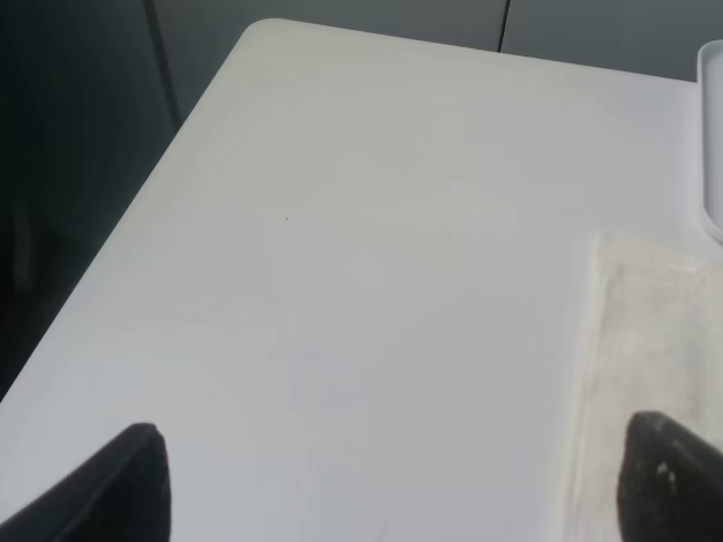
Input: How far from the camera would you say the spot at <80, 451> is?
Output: 0.369 m, roughly.
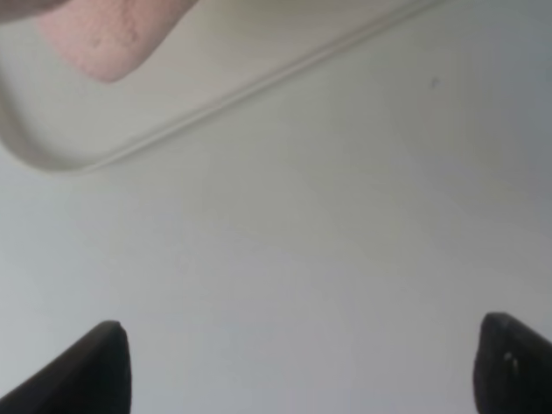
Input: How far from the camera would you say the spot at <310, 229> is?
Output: 0.262 m, roughly.
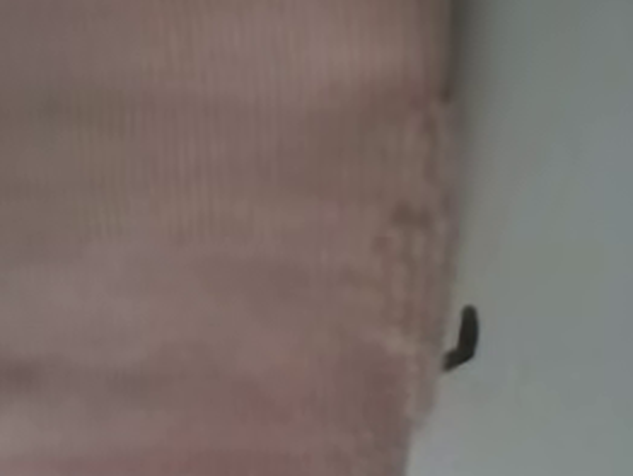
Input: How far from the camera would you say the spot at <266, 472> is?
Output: 0.148 m, roughly.
